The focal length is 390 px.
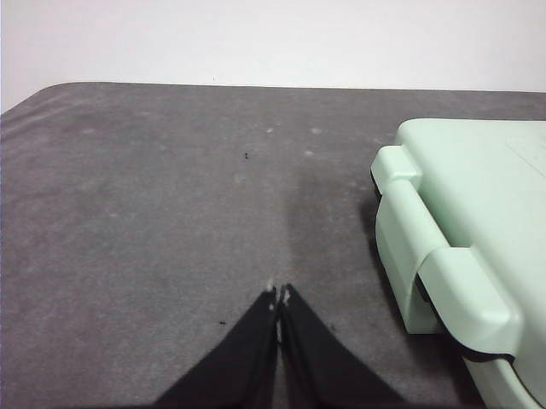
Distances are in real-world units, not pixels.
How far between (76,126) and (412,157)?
0.433 m

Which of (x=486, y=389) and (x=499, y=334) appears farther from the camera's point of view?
(x=486, y=389)

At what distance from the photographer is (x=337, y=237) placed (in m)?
0.333

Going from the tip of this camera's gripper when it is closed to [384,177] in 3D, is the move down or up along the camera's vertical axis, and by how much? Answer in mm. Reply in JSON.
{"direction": "up", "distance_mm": 50}

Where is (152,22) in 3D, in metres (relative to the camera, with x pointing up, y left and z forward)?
(0.293, 0.204, 0.625)

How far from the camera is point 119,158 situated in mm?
442

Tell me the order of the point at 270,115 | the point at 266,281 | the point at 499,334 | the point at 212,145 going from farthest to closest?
the point at 270,115 → the point at 212,145 → the point at 266,281 → the point at 499,334

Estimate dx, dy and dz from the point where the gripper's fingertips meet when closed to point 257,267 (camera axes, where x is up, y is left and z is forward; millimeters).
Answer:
(-19, 18, 175)

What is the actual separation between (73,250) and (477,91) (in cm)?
68.9

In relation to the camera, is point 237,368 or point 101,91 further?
point 101,91

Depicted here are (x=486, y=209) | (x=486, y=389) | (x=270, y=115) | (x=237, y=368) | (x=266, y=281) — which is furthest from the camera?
(x=270, y=115)

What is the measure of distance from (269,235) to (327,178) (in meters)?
0.118

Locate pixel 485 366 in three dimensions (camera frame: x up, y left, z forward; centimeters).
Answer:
(-7.8, -9.9, 18.8)

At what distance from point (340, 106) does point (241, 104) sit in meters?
0.156

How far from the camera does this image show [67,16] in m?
0.616

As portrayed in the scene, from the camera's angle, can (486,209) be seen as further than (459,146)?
No

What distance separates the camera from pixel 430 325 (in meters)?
0.238

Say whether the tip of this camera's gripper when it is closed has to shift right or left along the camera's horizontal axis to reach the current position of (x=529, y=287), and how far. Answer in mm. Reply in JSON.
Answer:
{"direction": "right", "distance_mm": 108}

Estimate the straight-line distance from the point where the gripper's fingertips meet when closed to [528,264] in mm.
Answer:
128

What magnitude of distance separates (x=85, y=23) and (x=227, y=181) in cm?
42.7

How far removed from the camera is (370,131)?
1.731 feet

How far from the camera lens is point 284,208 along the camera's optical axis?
36.7cm

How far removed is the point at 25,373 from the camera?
8.66 inches

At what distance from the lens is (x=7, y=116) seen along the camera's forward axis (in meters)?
0.536

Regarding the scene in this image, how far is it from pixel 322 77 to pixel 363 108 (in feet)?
0.394

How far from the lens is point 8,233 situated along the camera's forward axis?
32.4 cm

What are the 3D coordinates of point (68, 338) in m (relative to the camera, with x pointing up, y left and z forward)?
(-0.083, 0.130, 0.241)
